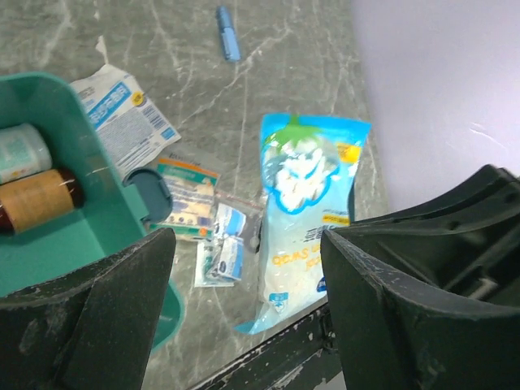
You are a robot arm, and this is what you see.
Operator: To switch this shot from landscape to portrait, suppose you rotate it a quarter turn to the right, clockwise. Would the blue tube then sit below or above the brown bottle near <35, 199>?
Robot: below
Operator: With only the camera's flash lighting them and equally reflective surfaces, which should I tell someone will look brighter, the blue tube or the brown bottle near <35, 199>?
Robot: the brown bottle
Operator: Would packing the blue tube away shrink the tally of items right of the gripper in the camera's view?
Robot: no
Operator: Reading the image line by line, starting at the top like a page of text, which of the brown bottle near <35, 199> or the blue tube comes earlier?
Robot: the blue tube
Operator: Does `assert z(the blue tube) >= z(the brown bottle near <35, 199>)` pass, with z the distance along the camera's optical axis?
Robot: yes
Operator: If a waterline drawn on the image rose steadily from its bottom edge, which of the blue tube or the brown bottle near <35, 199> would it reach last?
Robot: the blue tube
